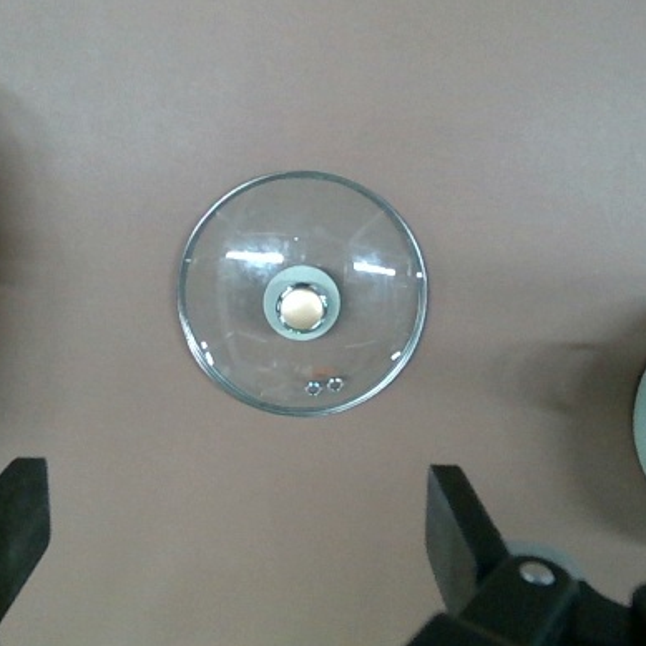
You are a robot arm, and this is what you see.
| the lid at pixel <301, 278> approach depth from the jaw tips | 17 in. |
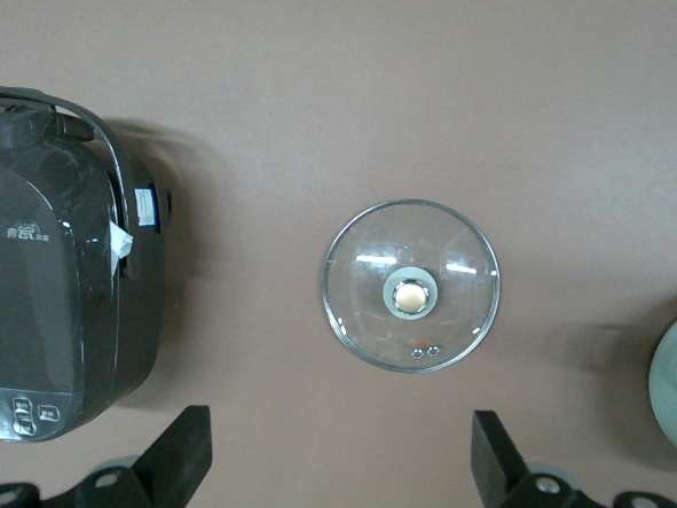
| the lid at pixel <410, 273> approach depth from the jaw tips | 16 in. |
